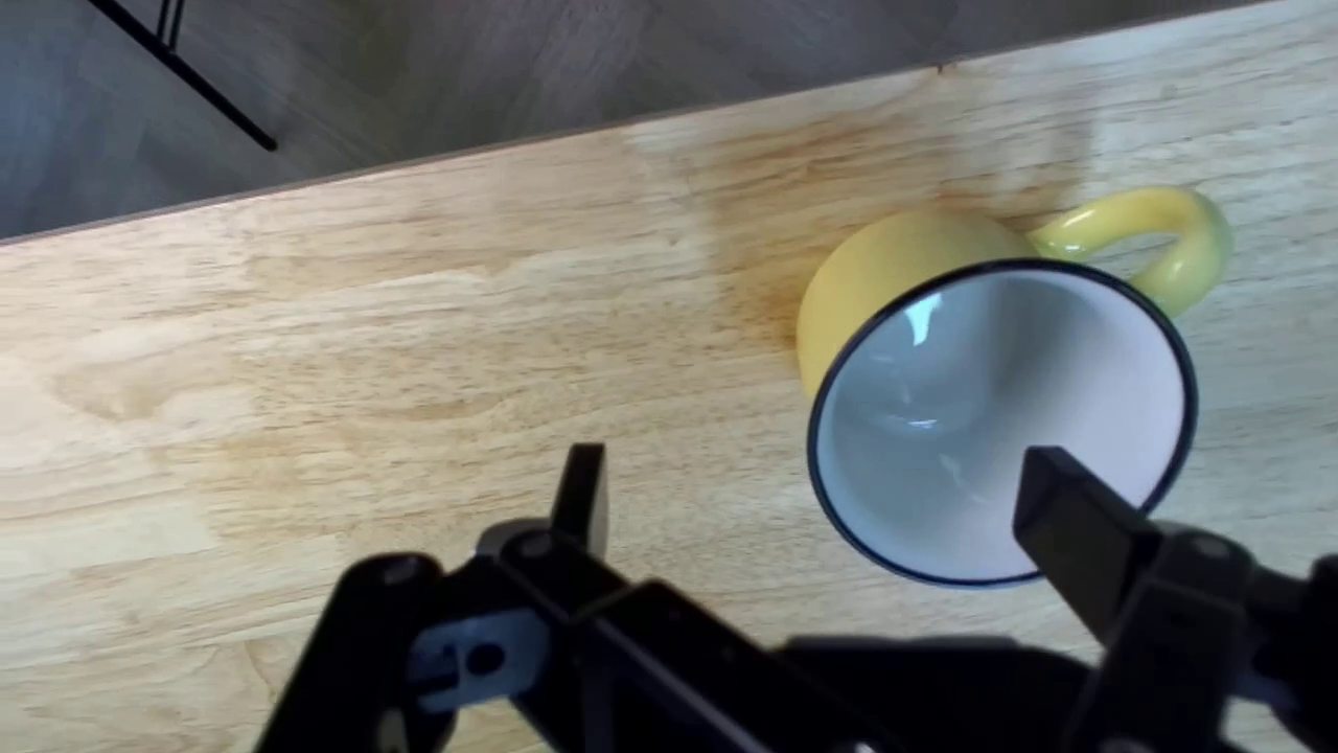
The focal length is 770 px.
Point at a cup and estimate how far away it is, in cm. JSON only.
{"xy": [984, 407], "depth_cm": 27.5}
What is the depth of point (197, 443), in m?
0.309
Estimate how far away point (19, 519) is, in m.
0.329
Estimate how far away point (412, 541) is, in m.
0.325
